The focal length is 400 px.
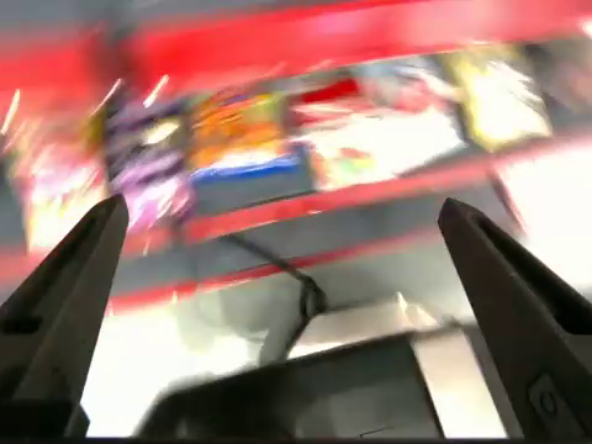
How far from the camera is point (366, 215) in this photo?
1043 mm

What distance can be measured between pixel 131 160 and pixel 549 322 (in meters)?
0.595

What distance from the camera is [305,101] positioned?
2.116 feet

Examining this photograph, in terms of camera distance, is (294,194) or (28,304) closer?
(28,304)

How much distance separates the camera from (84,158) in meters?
0.563

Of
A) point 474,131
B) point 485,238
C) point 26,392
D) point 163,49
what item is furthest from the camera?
point 474,131

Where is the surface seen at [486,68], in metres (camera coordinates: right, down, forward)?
(0.318, -0.259, 0.726)

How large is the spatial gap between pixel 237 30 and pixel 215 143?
0.383 m

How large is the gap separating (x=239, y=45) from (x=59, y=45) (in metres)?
0.099

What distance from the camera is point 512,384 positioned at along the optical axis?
0.098 meters

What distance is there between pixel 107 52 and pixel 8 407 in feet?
0.687

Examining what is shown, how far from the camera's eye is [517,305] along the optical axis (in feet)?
0.315

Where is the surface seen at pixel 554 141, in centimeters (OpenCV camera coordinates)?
(44.6, -14.0, 76.0)

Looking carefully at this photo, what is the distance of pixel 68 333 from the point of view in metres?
0.081

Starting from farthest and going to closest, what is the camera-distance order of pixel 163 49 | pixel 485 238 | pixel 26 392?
1. pixel 163 49
2. pixel 485 238
3. pixel 26 392

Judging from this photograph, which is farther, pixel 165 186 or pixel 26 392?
pixel 165 186

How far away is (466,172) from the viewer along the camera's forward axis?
2.317 ft

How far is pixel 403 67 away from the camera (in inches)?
26.69

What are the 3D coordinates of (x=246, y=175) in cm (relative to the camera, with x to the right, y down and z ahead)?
(-8.0, -7.0, 62.4)

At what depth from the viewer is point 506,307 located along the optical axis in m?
0.100

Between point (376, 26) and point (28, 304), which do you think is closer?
point (28, 304)

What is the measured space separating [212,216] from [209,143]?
0.109m

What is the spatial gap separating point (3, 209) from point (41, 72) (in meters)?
0.460
